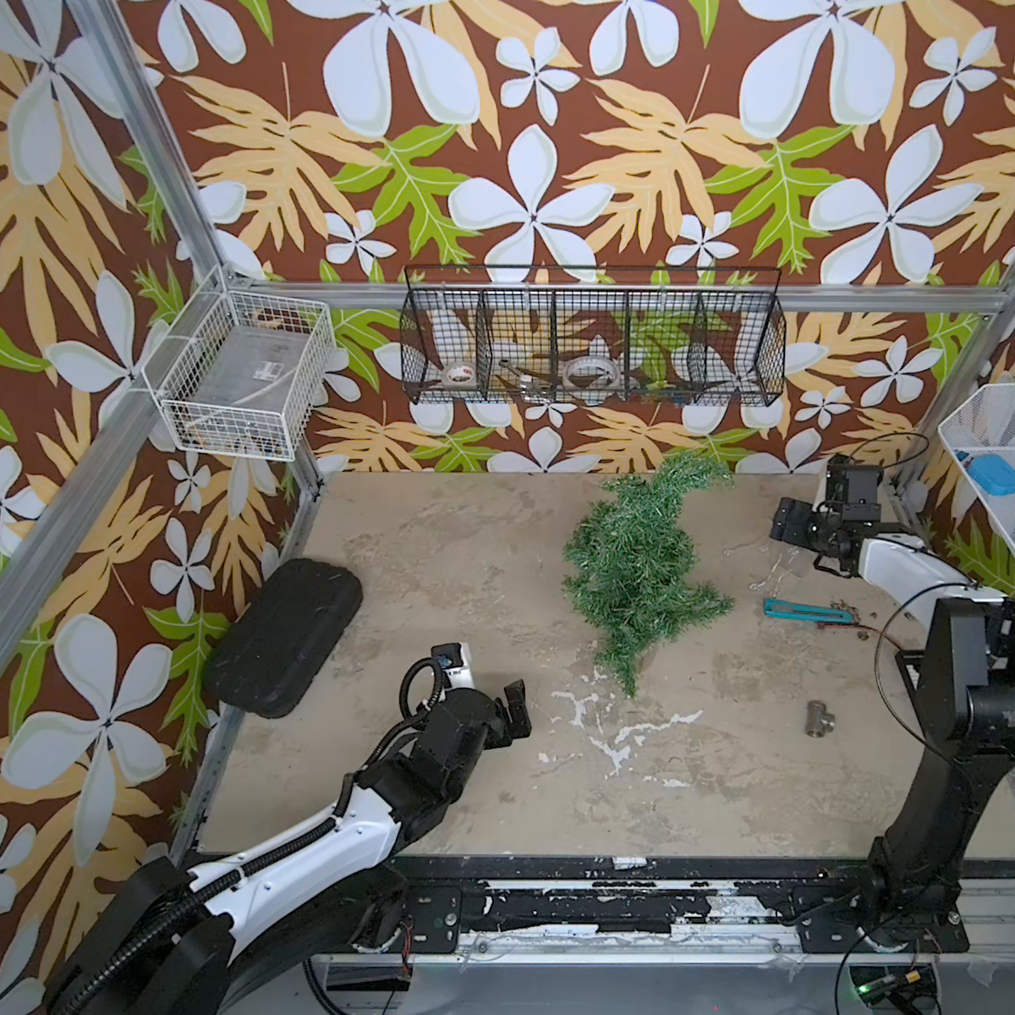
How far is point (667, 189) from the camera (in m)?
0.845
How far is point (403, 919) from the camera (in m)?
0.751
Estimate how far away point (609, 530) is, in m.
0.692
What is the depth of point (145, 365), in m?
0.775
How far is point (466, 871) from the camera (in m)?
0.810
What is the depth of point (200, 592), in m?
0.912
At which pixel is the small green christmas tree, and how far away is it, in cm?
(633, 556), 70.1 cm
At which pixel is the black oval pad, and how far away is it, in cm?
(264, 661), 90.9 cm
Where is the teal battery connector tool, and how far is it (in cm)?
(788, 611), 103.2 cm
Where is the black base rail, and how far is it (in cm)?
(836, 904), 76.5 cm
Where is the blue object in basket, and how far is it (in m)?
(993, 472), 0.877 m
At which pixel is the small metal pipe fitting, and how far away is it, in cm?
(819, 721), 90.1 cm
